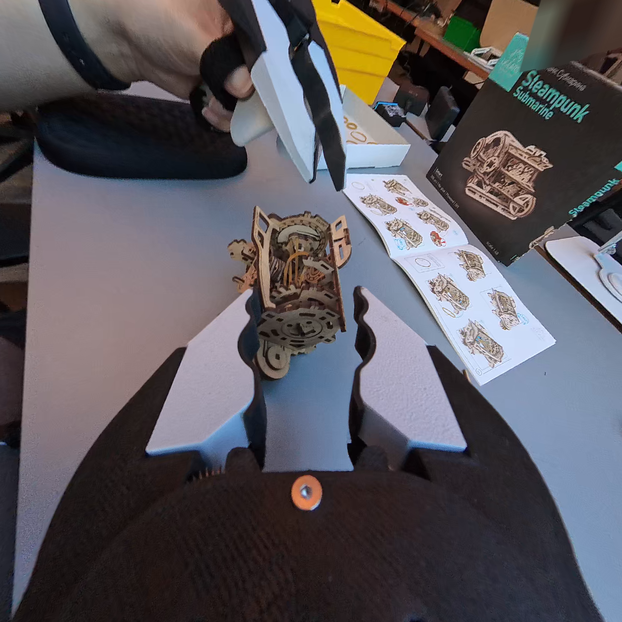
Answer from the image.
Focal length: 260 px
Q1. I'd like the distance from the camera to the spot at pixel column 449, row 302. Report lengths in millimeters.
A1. around 272mm

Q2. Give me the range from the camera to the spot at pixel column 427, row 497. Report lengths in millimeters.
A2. around 49mm

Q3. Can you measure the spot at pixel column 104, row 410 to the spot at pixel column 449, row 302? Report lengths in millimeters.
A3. around 297mm

